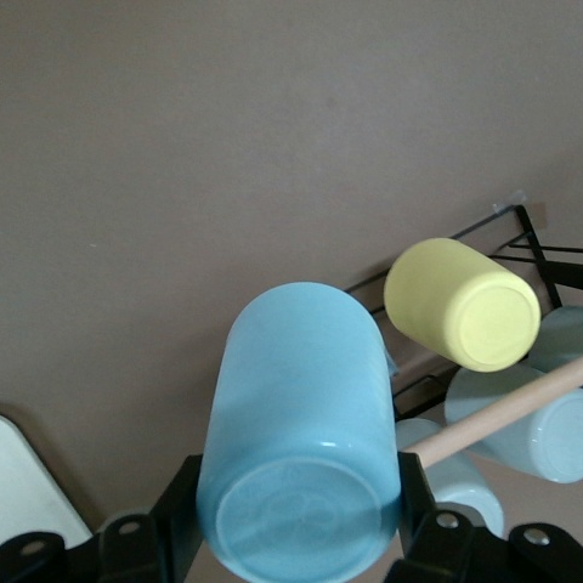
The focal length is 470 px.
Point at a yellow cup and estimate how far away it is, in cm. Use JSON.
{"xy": [454, 300], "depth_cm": 25.3}
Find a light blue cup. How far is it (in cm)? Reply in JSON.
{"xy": [298, 488], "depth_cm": 12.1}
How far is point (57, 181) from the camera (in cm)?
36.0
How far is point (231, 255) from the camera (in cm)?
38.8
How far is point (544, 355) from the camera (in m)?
0.334
